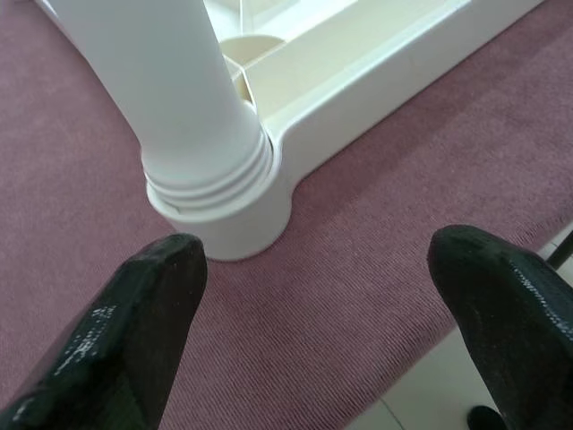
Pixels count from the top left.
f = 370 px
Tell me how far it is between the spot at pixel (x=458, y=89) and the spot at pixel (x=14, y=296). Use m.

0.281

Distance of the spot at pixel (x=419, y=247) from the lens, in m?

0.166

How far is the spot at pixel (x=419, y=247) from the spot at pixel (x=383, y=90), in m?

0.090

camera to the spot at pixel (x=14, y=296) distance pls
Use m.

0.201

